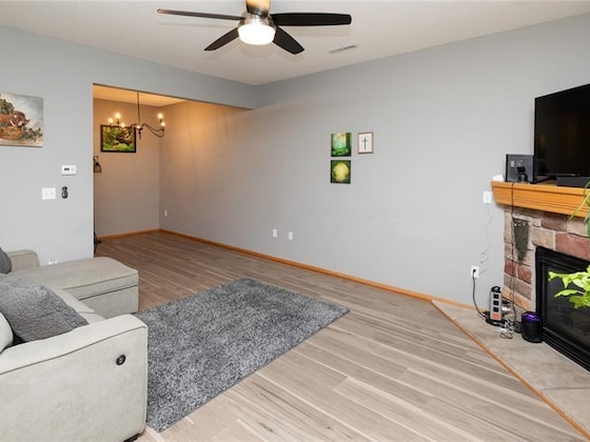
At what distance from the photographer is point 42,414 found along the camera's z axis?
4.81 ft

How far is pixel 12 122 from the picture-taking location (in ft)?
10.8

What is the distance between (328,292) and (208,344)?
176cm

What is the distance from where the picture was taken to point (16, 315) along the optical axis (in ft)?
5.12

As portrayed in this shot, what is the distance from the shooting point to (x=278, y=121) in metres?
5.37

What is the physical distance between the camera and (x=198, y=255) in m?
5.85

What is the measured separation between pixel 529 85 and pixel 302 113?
2.72m

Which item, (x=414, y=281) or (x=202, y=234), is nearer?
(x=414, y=281)

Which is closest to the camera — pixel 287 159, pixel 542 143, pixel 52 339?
pixel 52 339

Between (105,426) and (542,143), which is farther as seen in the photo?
(542,143)

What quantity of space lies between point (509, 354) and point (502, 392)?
48 centimetres

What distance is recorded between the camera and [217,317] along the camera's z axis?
3.38 metres

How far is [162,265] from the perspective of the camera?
519cm

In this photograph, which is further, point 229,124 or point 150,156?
point 150,156

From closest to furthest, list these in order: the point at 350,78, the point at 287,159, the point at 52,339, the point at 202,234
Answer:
the point at 52,339 < the point at 350,78 < the point at 287,159 < the point at 202,234

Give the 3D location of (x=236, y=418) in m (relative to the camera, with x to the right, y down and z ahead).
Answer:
(-0.34, 1.14, 2.04)

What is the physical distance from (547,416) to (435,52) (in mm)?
3383

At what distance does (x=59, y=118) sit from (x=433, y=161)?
3.95 meters

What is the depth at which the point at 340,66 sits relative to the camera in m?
4.52

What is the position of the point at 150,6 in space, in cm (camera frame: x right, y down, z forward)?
(-117, -172, 282)

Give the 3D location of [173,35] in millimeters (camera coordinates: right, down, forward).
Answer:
(-1183, -1805, 3408)

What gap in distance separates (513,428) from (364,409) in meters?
0.81

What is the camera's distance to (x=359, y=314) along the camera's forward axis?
3573 mm
